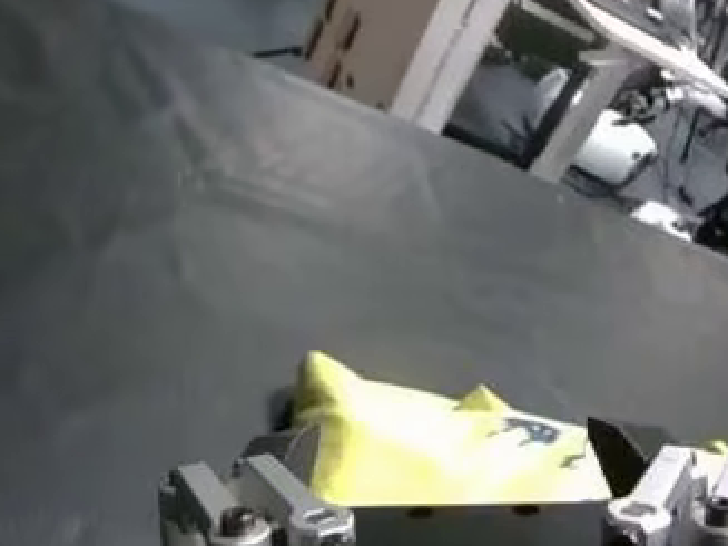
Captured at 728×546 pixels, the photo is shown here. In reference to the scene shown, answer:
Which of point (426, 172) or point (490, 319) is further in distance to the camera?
point (426, 172)

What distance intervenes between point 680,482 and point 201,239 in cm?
27.9

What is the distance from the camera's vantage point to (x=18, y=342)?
300 millimetres

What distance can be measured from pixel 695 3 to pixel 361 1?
69.83 inches

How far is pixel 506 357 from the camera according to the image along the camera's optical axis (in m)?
0.43

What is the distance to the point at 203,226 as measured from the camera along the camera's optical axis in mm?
400

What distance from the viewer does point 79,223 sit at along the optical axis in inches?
14.26

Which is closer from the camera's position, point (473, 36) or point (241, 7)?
point (473, 36)

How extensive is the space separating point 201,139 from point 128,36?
0.12 m

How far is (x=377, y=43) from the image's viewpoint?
4.610 feet

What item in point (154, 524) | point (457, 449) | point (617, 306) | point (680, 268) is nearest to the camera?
point (154, 524)

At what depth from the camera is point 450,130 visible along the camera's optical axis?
2551 mm

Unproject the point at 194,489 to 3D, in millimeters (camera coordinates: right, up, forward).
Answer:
(-40, -52, 180)

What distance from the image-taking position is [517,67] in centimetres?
372.1

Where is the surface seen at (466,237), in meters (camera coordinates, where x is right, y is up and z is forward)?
(0.073, 0.025, 0.511)

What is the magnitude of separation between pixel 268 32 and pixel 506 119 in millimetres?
1055

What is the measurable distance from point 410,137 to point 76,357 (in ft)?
1.17

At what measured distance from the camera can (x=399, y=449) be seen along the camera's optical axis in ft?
0.94

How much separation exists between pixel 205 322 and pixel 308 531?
0.20m

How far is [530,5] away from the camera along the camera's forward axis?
149.48 inches

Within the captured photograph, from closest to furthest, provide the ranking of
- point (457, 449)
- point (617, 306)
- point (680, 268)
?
point (457, 449) → point (617, 306) → point (680, 268)

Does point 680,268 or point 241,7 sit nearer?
point 680,268

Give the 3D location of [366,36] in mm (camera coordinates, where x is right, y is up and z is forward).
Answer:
(8, 479, 1482)
